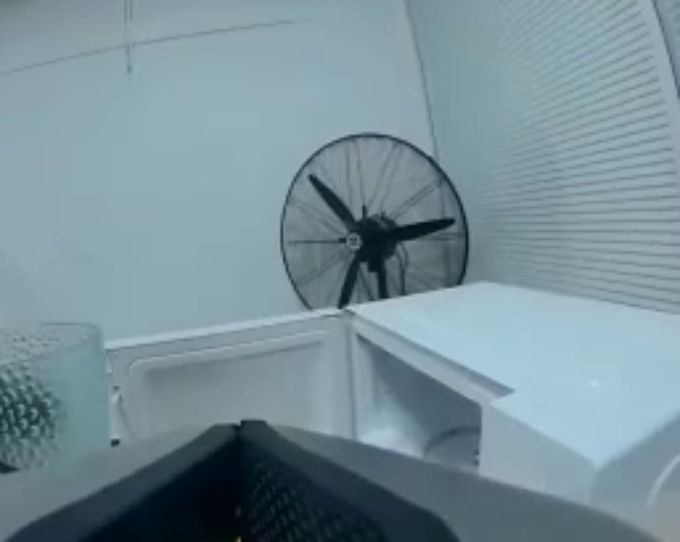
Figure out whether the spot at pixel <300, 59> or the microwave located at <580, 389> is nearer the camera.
Closer: the microwave located at <580, 389>

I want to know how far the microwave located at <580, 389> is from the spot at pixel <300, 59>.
Somewhere around 1.81 meters.

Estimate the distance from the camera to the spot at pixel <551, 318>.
0.47 meters.

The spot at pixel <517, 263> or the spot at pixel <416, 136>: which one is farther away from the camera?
The spot at pixel <416, 136> lies farther out.

